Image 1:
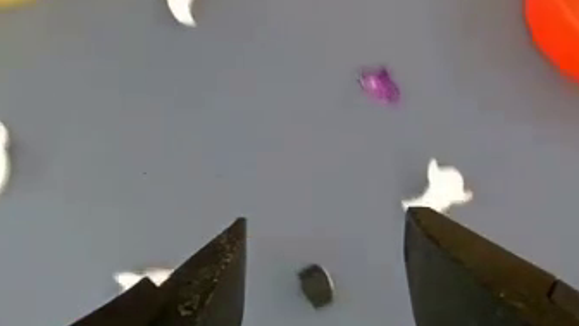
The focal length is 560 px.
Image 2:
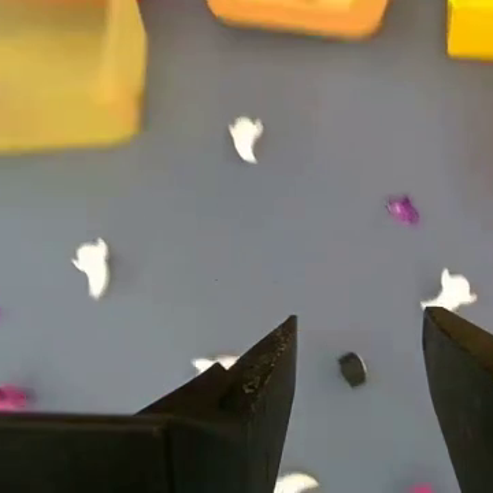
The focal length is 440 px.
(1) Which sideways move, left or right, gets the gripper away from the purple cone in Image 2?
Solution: left
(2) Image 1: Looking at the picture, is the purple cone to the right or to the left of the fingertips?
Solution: right
